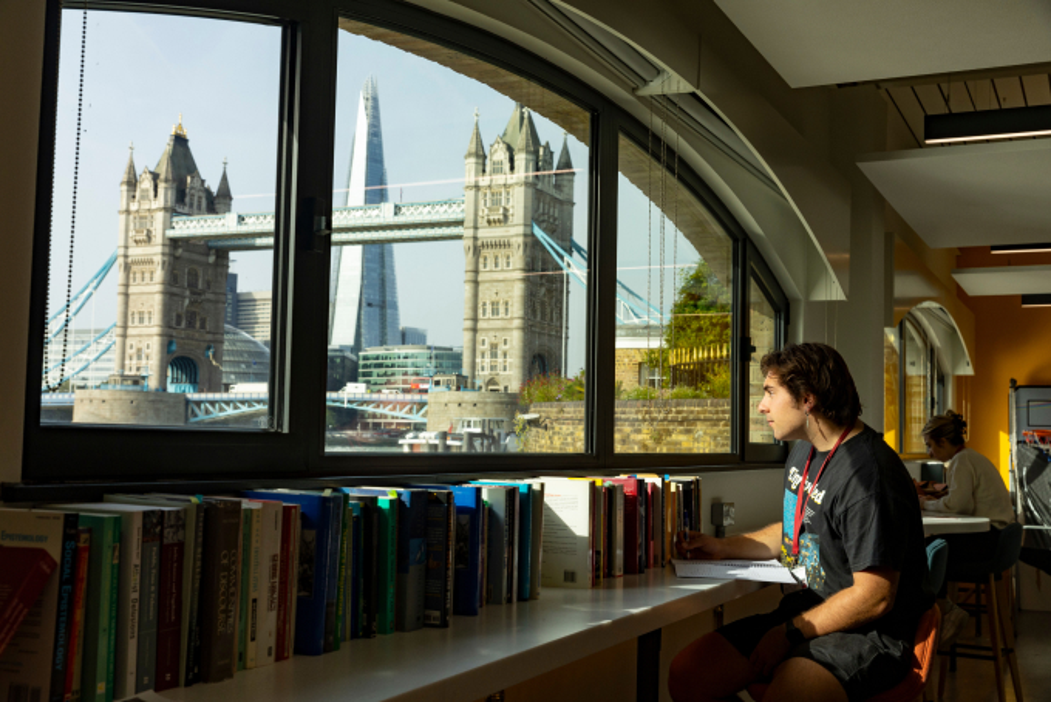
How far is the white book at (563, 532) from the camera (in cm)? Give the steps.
Endpoints: (567, 478), (565, 587)
Real span ≈ 32.5 cm
Span in pixels = √((567 - 565)² + (587 - 478)²) = 109 px
Focal length ≈ 920 px
Depth = focal length · real span / span in pixels = 920 · 32.5 / 109 = 274.3 cm
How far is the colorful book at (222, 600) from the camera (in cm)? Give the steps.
Endpoints: (222, 497), (217, 681)
Real span ≈ 32.6 cm
Span in pixels = √((222 - 217)² + (681 - 497)²) = 184 px
Depth = focal length · real span / span in pixels = 920 · 32.6 / 184 = 163.0 cm
